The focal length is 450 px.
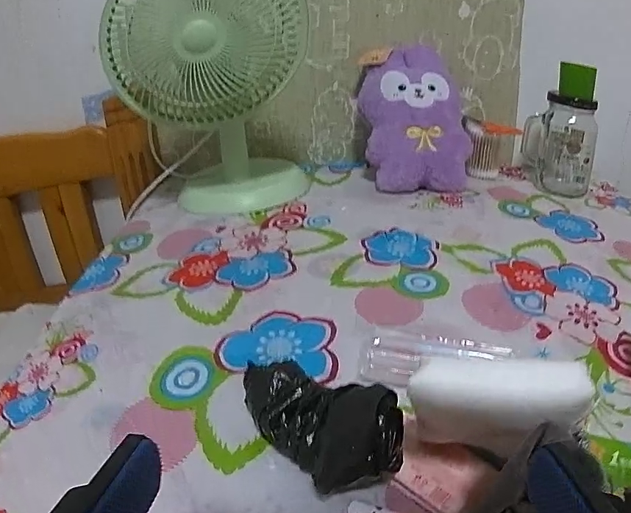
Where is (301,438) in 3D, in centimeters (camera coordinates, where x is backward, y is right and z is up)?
(-20.9, -0.8, -8.9)

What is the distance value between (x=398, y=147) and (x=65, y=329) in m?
0.42

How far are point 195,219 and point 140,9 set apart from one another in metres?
0.25

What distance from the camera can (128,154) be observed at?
63.3cm

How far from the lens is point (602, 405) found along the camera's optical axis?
0.23 metres

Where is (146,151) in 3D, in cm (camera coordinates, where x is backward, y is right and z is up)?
(-63.9, -25.4, 16.1)

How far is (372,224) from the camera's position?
48.1cm

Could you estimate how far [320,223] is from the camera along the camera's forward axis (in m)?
0.49

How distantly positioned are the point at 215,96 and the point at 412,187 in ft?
0.87

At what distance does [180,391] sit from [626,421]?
28.7 centimetres

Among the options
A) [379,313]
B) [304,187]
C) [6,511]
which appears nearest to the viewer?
[6,511]

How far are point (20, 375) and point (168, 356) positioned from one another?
127mm

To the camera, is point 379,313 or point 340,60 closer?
point 379,313

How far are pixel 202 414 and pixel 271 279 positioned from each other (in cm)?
15.9

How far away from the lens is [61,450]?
8.96 inches

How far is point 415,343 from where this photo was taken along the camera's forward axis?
0.30 meters

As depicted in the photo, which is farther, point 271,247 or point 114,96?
point 114,96

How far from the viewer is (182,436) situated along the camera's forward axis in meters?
0.24

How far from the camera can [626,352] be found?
27.4cm

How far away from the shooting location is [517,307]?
33.3cm

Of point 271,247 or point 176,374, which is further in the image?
point 271,247

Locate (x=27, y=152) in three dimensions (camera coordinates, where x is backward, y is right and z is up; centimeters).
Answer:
(-62.8, -47.6, 18.5)

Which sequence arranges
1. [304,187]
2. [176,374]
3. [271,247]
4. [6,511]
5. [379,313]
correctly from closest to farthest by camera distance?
[6,511]
[176,374]
[379,313]
[271,247]
[304,187]
